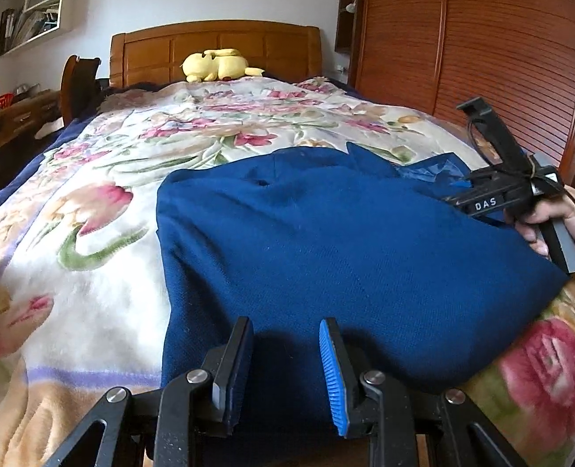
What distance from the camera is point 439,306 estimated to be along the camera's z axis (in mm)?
128

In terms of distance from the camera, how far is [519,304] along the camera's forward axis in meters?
0.121

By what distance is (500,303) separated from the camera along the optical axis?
0.401ft

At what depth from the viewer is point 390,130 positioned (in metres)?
0.723

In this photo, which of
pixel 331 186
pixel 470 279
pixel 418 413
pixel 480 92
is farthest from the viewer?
pixel 480 92

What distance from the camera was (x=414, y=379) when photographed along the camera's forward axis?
0.348 feet

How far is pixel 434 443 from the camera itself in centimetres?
5.2

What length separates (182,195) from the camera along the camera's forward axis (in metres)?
0.246

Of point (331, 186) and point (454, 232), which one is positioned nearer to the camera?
point (454, 232)

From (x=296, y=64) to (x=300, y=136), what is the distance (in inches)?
56.69

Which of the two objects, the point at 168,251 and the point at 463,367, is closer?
the point at 463,367

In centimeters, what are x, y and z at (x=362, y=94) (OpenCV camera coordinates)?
(44.9, -85.9, 146.9)

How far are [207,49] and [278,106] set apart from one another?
0.982m

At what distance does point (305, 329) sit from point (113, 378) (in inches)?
4.47

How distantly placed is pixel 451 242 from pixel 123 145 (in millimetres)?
630

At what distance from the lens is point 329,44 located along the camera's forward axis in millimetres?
1654

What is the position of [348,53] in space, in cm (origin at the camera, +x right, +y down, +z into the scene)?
(42.9, -131.8, 162.9)
